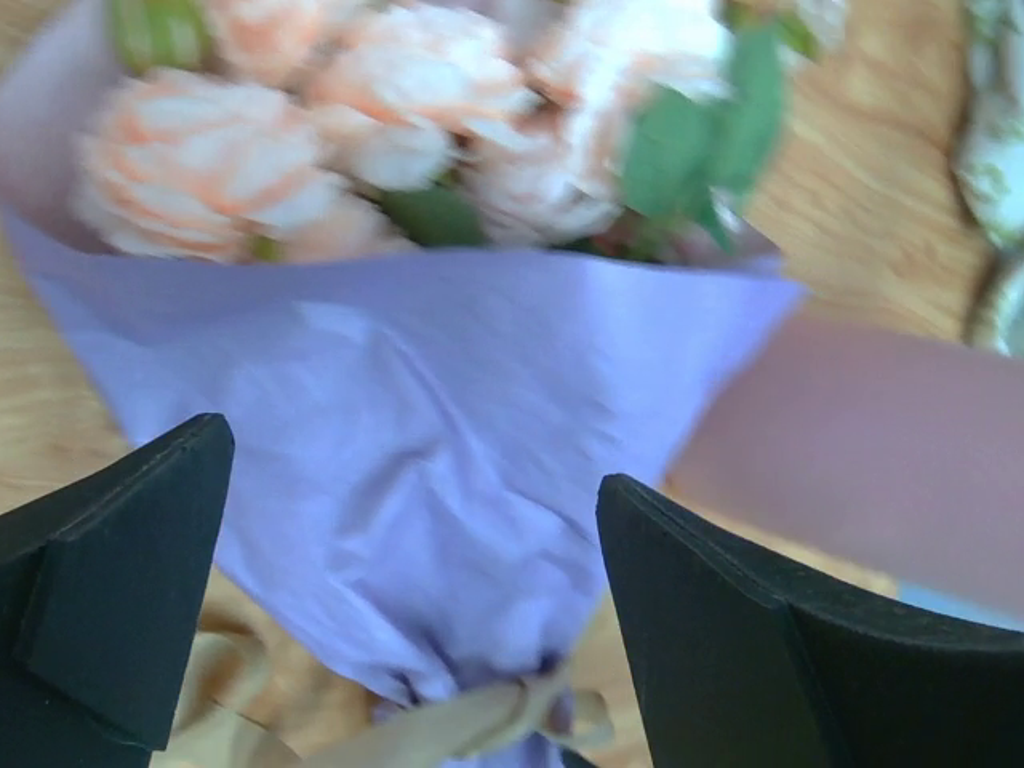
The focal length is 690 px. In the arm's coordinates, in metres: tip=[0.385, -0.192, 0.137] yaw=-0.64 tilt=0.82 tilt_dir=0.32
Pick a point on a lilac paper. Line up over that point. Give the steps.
Lilac paper: at (440, 383)
Going straight down, the gripper lands at: (279, 400)
Offset right in the image ≈ 0.046 m
Offset up in the image ≈ 0.005 m
Image right, in the arm's axes = (cos(yaw), sin(yaw)) = (cos(-0.64), sin(-0.64)) = (0.802, -0.597)
Image up, in the arm's axes = (-sin(yaw), cos(yaw)) = (0.597, 0.802)
Move = offset right × image right + offset up × image up = 0.046 × (0.802, -0.597) + 0.005 × (0.597, 0.802) = (0.040, -0.023) m
Target = tip + move = (0.385, -0.192) + (0.040, -0.023) = (0.425, -0.215) m
Length of the move = √(0.040² + (-0.023)²) = 0.046 m
Lined up before the move (within 0.02 m)? 0.046 ≥ 0.02, so no
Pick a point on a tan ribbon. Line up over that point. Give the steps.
Tan ribbon: at (474, 724)
Going straight down, the gripper lands at: (279, 400)
Offset right in the image ≈ 0.079 m
Offset up in the image ≈ -0.146 m
Image right, in the arm's axes = (cos(yaw), sin(yaw)) = (cos(-0.64), sin(-0.64)) = (0.802, -0.597)
Image up, in the arm's axes = (-sin(yaw), cos(yaw)) = (0.597, 0.802)
Move = offset right × image right + offset up × image up = 0.079 × (0.802, -0.597) + (-0.146) × (0.597, 0.802) = (-0.024, -0.164) m
Target = tip + move = (0.385, -0.192) + (-0.024, -0.164) = (0.361, -0.356) m
Length of the move = √((-0.024)² + (-0.164)²) = 0.166 m
Lined up before the move (within 0.02 m)? 0.166 ≥ 0.02, so no
